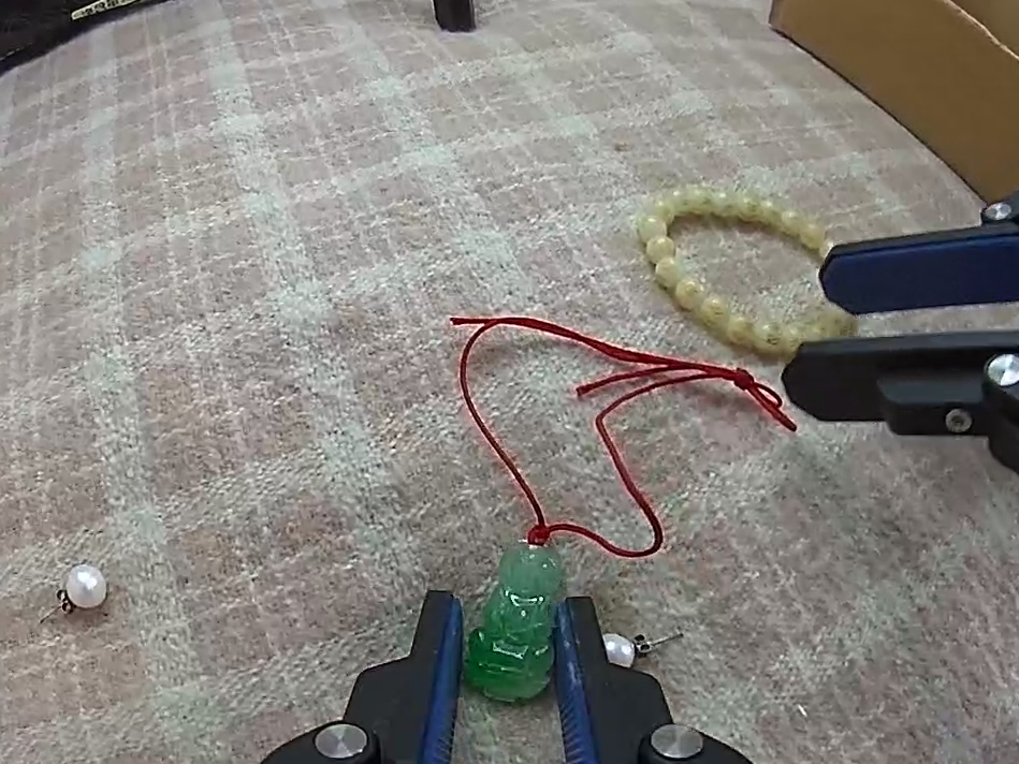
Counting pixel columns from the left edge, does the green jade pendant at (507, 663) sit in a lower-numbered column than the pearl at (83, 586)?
no
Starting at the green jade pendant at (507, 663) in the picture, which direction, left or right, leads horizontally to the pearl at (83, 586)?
left
